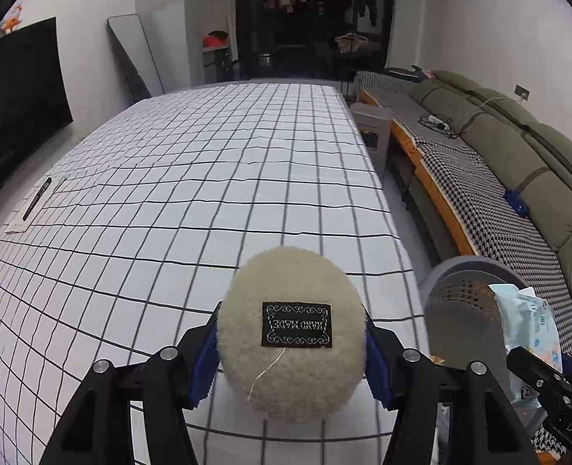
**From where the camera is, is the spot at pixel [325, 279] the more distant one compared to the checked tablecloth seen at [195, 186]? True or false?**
false

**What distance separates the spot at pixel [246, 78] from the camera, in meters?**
Roughly 3.006 m.

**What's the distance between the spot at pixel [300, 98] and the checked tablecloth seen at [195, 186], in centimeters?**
Roughly 49.3 cm in a straight line.

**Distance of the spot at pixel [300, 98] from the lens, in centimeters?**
About 63.8 cm from the camera.

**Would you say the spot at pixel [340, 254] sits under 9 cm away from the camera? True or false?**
false

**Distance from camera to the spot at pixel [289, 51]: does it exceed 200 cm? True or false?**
true

